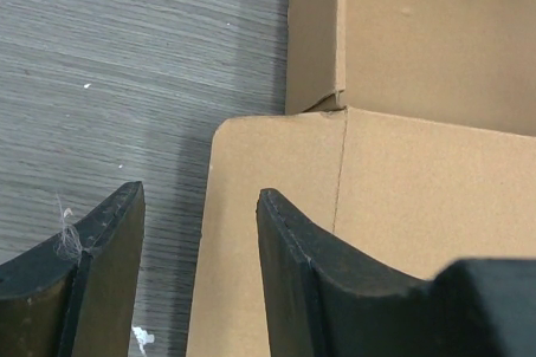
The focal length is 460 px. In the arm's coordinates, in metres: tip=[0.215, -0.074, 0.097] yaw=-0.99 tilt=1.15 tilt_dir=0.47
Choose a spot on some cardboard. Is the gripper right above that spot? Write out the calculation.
Cardboard: pixel (421, 193)
Where the gripper would land: (154, 215)
Offset right in the picture: about 0.111 m
Offset up in the picture: about 0.009 m
Picture right, in the arm's axes = (cos(yaw), sin(yaw)) = (cos(-0.99), sin(-0.99)) = (0.549, -0.836)
Picture up, in the arm's axes = (-sin(yaw), cos(yaw)) = (0.836, 0.549)
Move = offset right * picture right + offset up * picture up = 0.111 * (0.549, -0.836) + 0.009 * (0.836, 0.549) = (0.068, -0.088) m
New position = tip + move = (0.215, -0.074) + (0.068, -0.088) = (0.283, -0.162) m
Length of the move = sqrt(0.068^2 + (-0.088)^2) = 0.111 m
Lined up (within 0.02 m)? 0.111 >= 0.02, so no
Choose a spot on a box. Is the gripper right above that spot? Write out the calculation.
Box: pixel (434, 24)
Where the gripper would land: (154, 215)
Offset right in the picture: about 0.179 m
Offset up in the picture: about 0.129 m
Picture right, in the arm's axes = (cos(yaw), sin(yaw)) = (cos(-0.99), sin(-0.99)) = (0.549, -0.836)
Picture up, in the arm's axes = (-sin(yaw), cos(yaw)) = (0.836, 0.549)
Move = offset right * picture right + offset up * picture up = 0.179 * (0.549, -0.836) + 0.129 * (0.836, 0.549) = (0.206, -0.079) m
New position = tip + move = (0.215, -0.074) + (0.206, -0.079) = (0.421, -0.153) m
Length of the move = sqrt(0.206^2 + (-0.079)^2) = 0.221 m
Lined up (within 0.02 m)? 0.221 >= 0.02, so no
